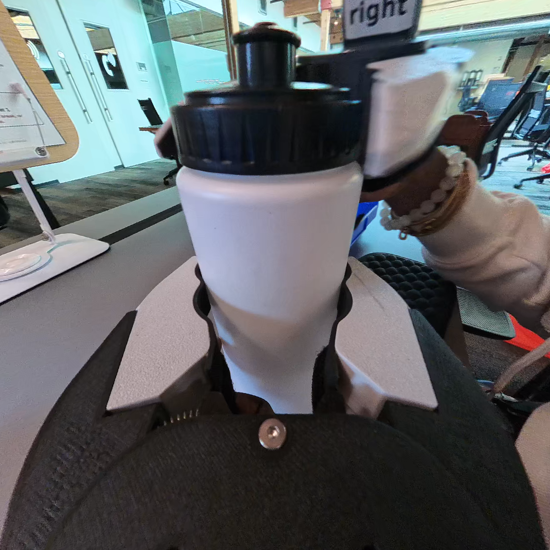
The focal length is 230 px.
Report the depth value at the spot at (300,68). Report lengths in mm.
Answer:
around 134 mm
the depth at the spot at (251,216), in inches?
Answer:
around 2.7 in
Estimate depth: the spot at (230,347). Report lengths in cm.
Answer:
around 11.5 cm
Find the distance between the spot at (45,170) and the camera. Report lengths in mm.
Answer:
around 3484 mm
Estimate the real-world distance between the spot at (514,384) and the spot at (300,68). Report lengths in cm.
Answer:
around 76.8 cm
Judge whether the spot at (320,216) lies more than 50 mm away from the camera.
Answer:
yes
